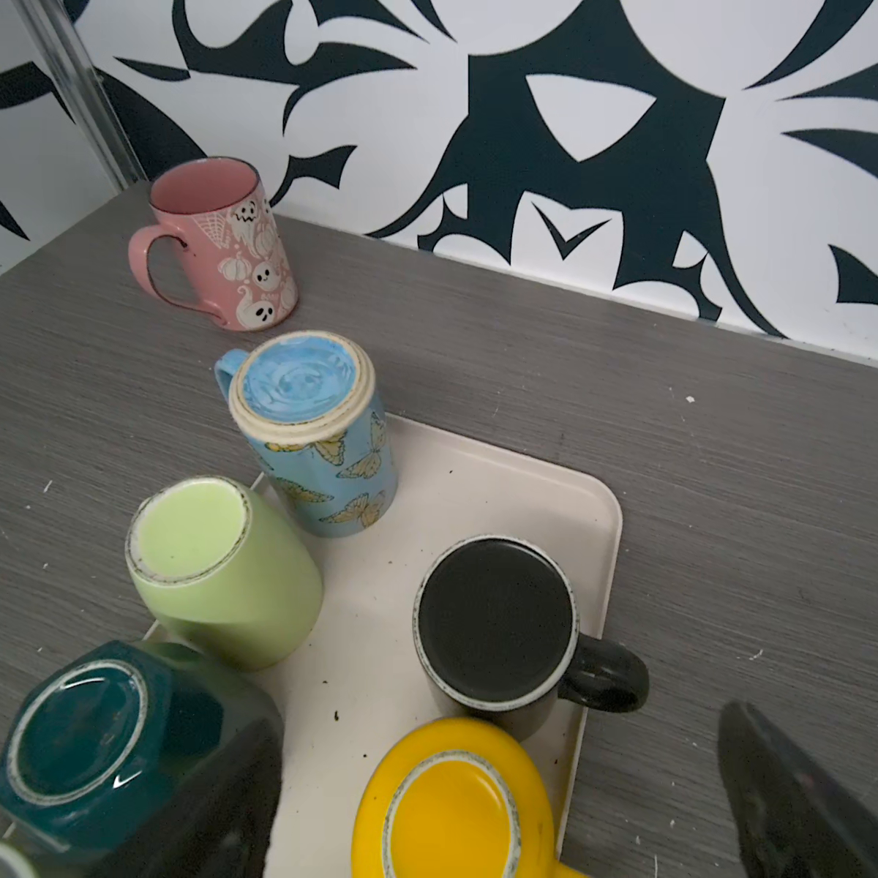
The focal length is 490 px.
What's the horizontal offset of the yellow mug at (x=454, y=805) from the tool tip in this view?
1.7 centimetres to the left
What's the lateral misalignment of the blue butterfly mug at (x=319, y=434) relative to the jaws?
10.0 centimetres to the left
Work out how far the gripper fingertips are from the beige tray at (x=516, y=487).
29.5 centimetres
Looking down the gripper's axis, how far ahead of the tips is the black mug at (x=496, y=619)?
11.4 centimetres
In the tool frame, what's the up-or-down component of the offset to the yellow mug at (x=454, y=805) from the tool axis?
11.6 centimetres down
